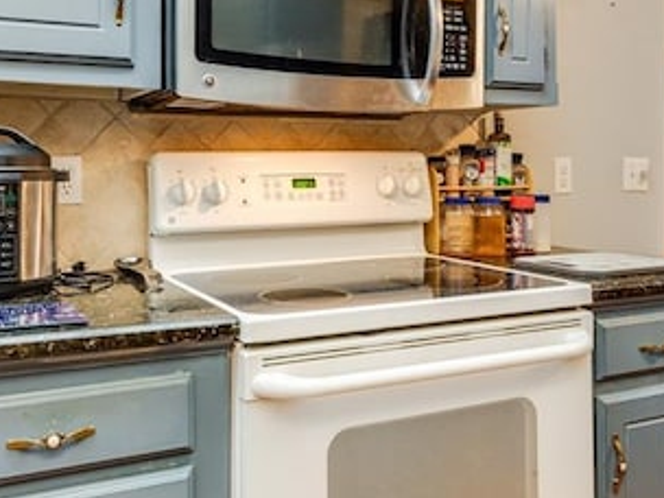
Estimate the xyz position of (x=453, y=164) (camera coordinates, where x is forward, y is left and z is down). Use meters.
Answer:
(2.19, -0.33, -0.23)

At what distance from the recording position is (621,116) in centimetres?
261

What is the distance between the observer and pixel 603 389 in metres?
1.68

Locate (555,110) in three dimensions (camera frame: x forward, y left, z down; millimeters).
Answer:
(2492, -686, -427)

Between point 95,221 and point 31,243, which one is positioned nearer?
point 31,243

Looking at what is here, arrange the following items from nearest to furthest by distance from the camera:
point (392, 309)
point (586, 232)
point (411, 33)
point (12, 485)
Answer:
point (12, 485) < point (392, 309) < point (411, 33) < point (586, 232)

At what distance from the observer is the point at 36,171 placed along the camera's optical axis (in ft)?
4.75

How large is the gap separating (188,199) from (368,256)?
508 millimetres

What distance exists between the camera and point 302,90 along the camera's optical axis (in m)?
1.70

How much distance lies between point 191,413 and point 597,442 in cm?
88

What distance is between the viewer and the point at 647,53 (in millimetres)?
2646

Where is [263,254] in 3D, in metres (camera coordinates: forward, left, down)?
(1.92, 0.17, 0.01)

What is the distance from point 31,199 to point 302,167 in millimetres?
704

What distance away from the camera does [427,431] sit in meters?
1.46

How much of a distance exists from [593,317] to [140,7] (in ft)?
3.62

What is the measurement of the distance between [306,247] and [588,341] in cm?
71

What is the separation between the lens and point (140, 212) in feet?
6.16

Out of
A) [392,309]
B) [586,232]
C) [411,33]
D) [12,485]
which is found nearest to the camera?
[12,485]

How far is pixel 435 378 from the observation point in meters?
1.42

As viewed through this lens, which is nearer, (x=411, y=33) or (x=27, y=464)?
(x=27, y=464)

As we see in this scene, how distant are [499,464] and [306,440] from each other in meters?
0.42

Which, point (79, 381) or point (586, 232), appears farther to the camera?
point (586, 232)

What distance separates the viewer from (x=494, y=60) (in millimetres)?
2015
